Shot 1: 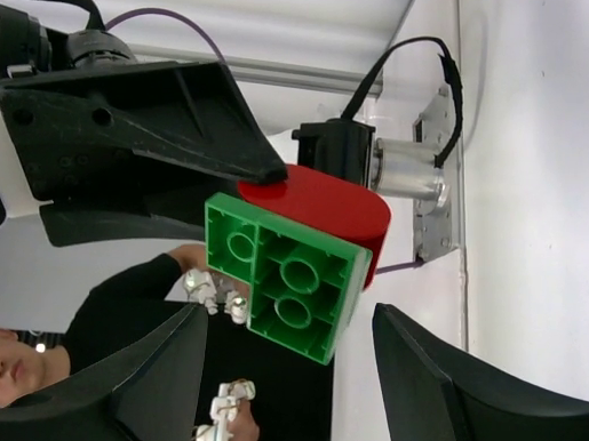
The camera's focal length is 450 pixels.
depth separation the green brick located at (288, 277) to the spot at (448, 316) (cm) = 32.3
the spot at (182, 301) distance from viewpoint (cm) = 121.9
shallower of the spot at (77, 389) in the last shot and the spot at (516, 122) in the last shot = spot at (77, 389) in the last shot
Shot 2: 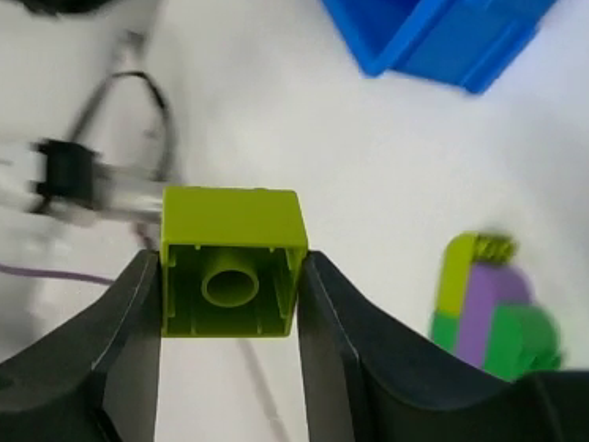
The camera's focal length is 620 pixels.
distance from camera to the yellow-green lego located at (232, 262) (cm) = 13.8
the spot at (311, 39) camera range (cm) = 53.8
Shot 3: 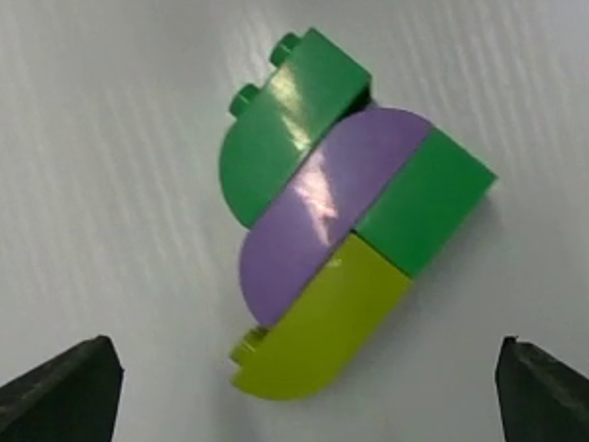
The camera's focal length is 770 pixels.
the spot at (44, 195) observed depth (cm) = 22.4
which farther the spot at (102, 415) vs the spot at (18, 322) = spot at (18, 322)
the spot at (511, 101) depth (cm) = 21.0
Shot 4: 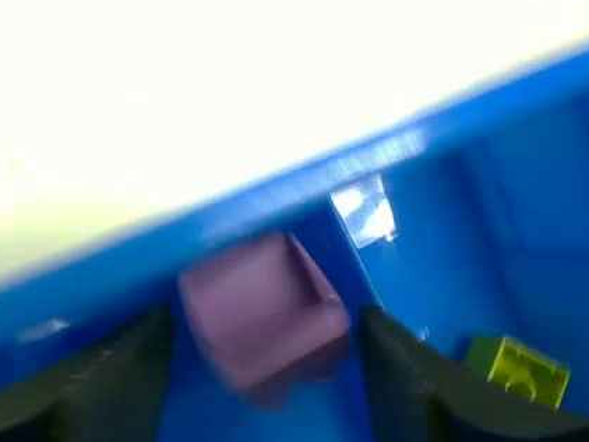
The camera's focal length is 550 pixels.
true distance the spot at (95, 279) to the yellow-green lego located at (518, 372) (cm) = 15.5
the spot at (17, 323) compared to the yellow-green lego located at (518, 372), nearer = spot at (17, 323)
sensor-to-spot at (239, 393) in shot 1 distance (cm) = 107.3
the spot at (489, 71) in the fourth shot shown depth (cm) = 22.9
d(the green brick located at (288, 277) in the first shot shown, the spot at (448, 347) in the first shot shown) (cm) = 5.7
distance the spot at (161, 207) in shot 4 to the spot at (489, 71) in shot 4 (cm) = 14.4
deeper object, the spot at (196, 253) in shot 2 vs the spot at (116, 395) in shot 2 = spot at (196, 253) in shot 2
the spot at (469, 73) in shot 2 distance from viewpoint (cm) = 36.5
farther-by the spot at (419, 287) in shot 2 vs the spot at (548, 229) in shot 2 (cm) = 7.3
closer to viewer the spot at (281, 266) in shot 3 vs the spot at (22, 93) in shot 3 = spot at (281, 266) in shot 3
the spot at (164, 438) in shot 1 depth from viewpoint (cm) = 9.5
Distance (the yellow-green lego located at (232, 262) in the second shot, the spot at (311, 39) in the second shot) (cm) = 43.5
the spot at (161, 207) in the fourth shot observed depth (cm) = 19.0
